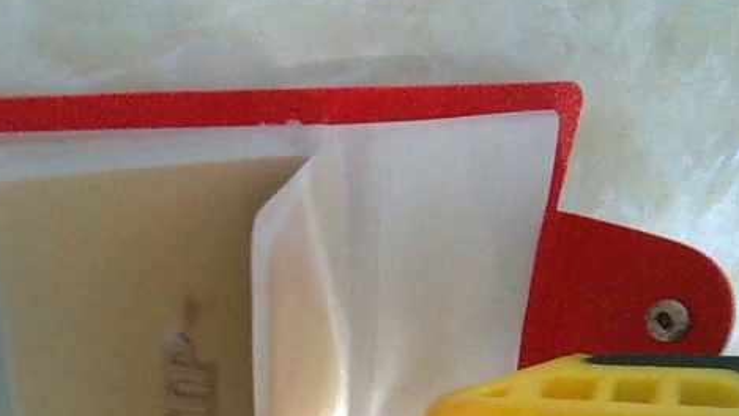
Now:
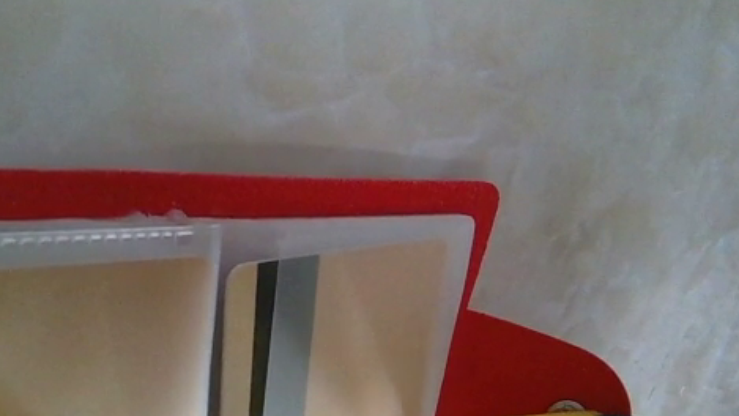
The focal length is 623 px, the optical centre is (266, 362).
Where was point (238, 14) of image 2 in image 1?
out of view
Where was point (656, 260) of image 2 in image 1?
[651, 184]
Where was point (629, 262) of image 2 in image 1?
[613, 190]
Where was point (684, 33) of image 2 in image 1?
out of view
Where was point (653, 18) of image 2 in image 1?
out of view
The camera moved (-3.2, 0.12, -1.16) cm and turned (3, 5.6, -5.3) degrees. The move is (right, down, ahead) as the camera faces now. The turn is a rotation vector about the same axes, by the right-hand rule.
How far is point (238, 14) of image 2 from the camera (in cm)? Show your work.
Same point in image 1: out of view, so can't triangulate
Depth by eye ≈ 8.8 cm
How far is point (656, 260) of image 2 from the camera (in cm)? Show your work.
Same point in image 1: (651, 184)
Lens distortion: small
With the camera's turn undone = (651, 184) rotated by (-3, -5.6, 5.3) degrees = (580, 258)
Disparity in x = 580 − 656 = -76 px
Pixels from centre = 580 − 266 = 314 px
Depth = (focal length × move right − pixels from centre × move ahead) / disparity = (623 × (-3.2) − 314 × (-1.16)) / (-76) = (-1993.6 − (-364.24)) / (-76) = -1629.36 / (-76) = 21.4 cm
